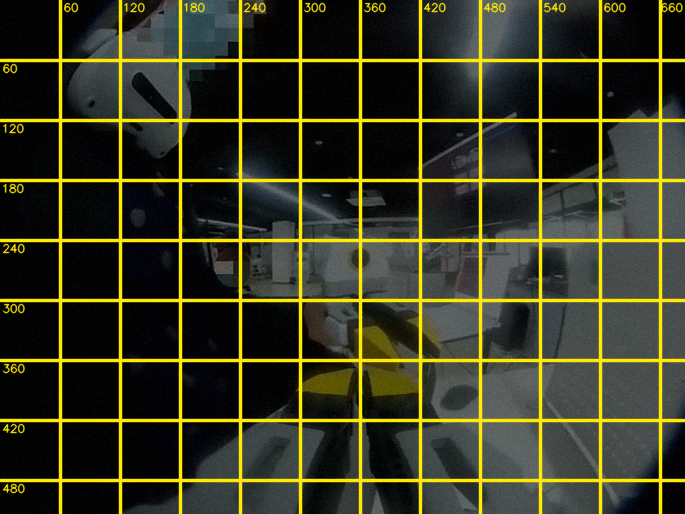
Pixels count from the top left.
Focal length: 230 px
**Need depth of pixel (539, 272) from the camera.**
Pixel (539, 272) lies at roughly 2.11 m from the camera.

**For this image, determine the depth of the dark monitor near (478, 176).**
Measured from the camera, the dark monitor near (478, 176) is 0.63 m away.

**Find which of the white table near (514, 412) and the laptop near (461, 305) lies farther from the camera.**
Comparing the white table near (514, 412) with the laptop near (461, 305), the object at greater depth is the laptop.

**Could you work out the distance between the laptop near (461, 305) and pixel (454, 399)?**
Pixel (454, 399) lies at a distance from the laptop near (461, 305) of about 0.50 m.

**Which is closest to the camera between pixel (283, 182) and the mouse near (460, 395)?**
Of pixel (283, 182) and the mouse near (460, 395), the lower depth value goes to the mouse near (460, 395).

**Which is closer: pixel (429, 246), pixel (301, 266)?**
Between pixel (429, 246) and pixel (301, 266), the one that comes first in depth is pixel (429, 246).

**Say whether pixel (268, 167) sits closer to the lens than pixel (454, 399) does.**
nope

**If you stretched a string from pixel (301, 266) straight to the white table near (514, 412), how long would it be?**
A string stretched from pixel (301, 266) to the white table near (514, 412) would measure 6.69 m.

